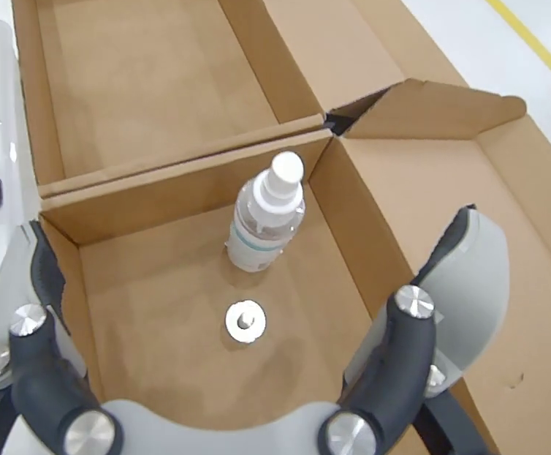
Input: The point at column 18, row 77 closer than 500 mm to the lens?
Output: Yes.
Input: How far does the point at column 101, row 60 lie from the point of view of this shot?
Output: Approx. 329 mm.
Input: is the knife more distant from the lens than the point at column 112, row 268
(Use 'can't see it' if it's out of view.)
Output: can't see it
